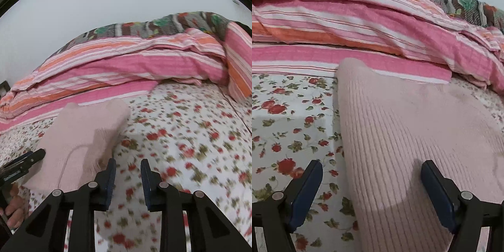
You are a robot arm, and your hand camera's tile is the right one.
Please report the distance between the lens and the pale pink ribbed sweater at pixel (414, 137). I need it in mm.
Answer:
Around 144 mm.
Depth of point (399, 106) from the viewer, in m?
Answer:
It's about 0.179 m away.
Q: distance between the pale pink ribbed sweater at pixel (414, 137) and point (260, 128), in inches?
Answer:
Estimated: 6.9 in.
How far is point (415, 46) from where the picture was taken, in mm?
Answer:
Somewhere near 356 mm.
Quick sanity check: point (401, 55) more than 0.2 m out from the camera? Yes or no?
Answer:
Yes
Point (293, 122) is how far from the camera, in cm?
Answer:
18.6 cm from the camera.
